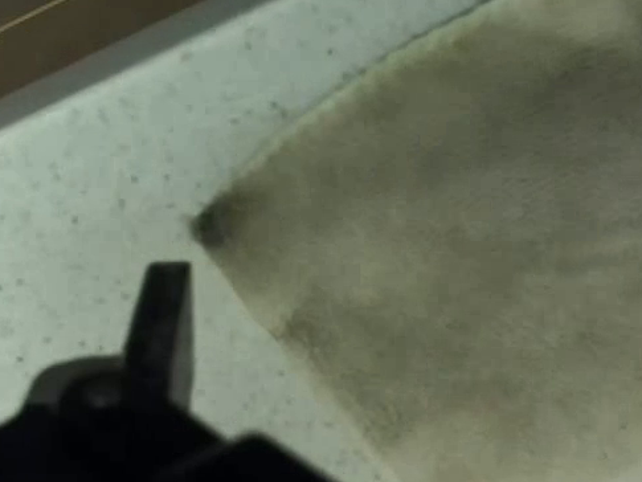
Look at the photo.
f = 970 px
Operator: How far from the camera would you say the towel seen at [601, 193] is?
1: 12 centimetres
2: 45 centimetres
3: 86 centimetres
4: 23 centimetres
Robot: 4
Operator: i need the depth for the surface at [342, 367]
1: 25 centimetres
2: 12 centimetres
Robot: 1
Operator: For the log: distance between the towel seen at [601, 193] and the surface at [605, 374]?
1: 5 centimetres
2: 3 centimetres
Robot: 1
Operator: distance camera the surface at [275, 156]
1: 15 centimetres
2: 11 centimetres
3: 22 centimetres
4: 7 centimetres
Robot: 3
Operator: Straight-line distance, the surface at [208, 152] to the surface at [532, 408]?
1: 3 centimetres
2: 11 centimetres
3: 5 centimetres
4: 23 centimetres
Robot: 2
